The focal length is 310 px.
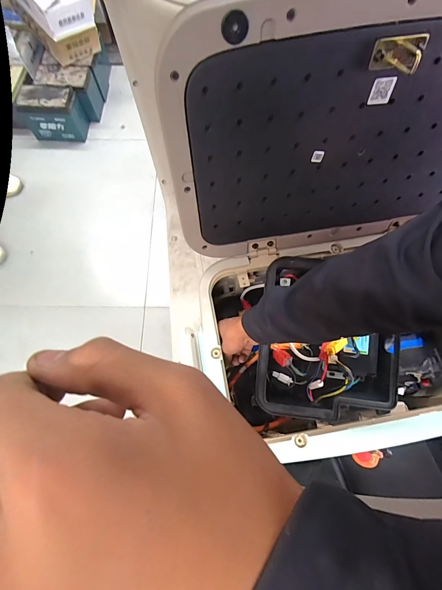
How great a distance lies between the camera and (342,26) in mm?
340

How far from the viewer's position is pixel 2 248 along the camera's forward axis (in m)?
1.27

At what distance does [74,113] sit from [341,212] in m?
1.44

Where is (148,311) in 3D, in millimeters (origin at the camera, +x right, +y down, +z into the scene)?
(-281, 63, 1182)

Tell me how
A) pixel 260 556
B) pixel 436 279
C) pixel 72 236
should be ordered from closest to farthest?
pixel 260 556
pixel 436 279
pixel 72 236

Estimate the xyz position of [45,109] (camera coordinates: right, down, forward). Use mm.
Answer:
(-778, -819, 1356)

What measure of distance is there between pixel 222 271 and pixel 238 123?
26.4cm

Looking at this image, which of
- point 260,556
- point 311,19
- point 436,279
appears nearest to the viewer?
point 260,556

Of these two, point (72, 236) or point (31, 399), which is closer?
point (31, 399)

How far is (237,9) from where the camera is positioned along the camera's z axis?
1.015 ft

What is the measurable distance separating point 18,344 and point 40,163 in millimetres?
881

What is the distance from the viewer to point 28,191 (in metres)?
1.41

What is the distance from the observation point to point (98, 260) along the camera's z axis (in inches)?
49.58

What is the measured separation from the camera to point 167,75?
0.35m

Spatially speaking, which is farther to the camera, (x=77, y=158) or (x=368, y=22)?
(x=77, y=158)

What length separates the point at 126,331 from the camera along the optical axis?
3.705ft

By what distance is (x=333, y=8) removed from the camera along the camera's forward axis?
12.70 inches

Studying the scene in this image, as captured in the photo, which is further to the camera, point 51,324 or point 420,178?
point 51,324

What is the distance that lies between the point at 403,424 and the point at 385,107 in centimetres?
48.1

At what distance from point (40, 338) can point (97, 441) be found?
4.066 ft

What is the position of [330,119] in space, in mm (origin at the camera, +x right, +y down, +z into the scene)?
(150, -239, 419)

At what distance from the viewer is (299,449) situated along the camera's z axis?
1.617 feet

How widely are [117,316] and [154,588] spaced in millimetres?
1165
